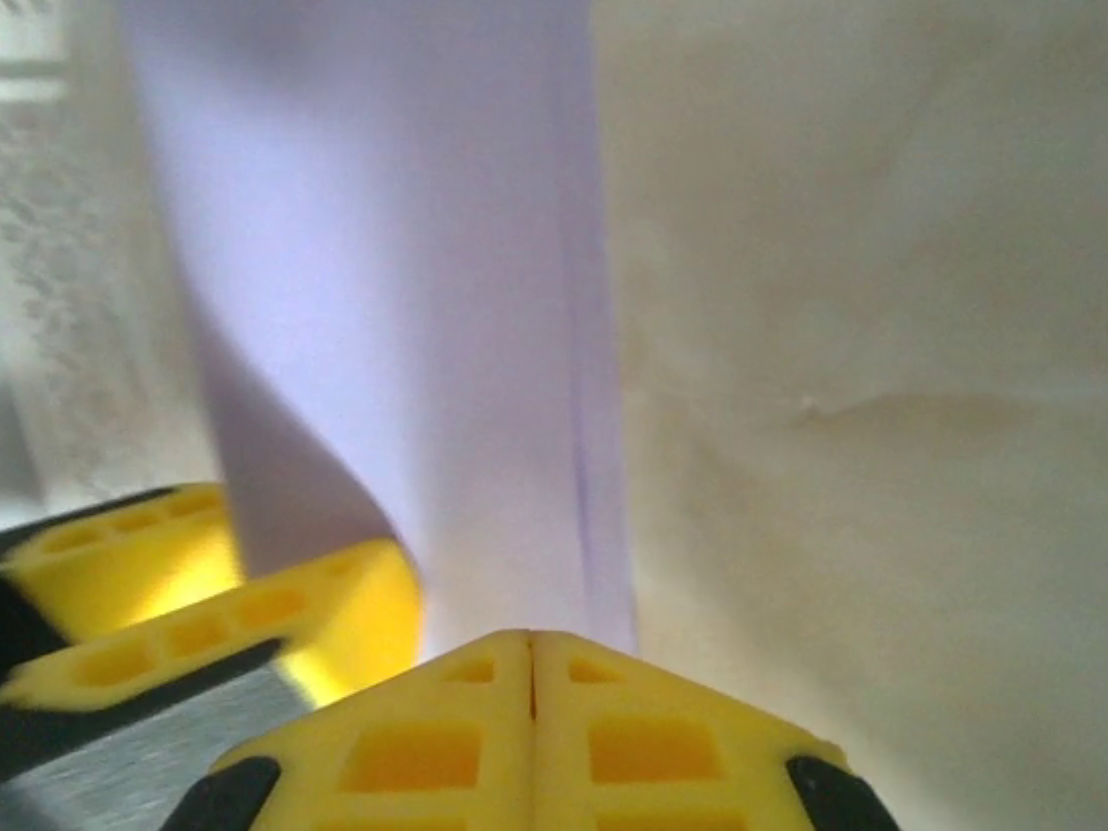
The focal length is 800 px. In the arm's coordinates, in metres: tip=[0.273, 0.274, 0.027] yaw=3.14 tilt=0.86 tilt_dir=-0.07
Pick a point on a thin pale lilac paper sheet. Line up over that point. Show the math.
Thin pale lilac paper sheet: pixel (358, 51)
Spot straight below the gripper: (655, 591)
Offset right in the picture ≈ -0.065 m
Offset up in the picture ≈ 0.067 m
Picture right, in the arm's axes = (cos(yaw), sin(yaw)) = (cos(3.14), sin(3.14)) = (-1.000, 0.002)
Picture up, in the arm's axes = (-sin(yaw), cos(yaw)) = (-0.002, -1.000)
Move = offset right * picture right + offset up * picture up = -0.065 * (-1.000, 0.002) + 0.067 * (-0.002, -1.000) = (0.065, -0.067) m
Target = tip + move = (0.273, 0.274) + (0.065, -0.067) = (0.338, 0.207) m
Distance to move = sqrt(0.065^2 + (-0.067)^2) = 0.093 m
Lined up before the move (within 0.02 m)? 0.093 >= 0.02, so no
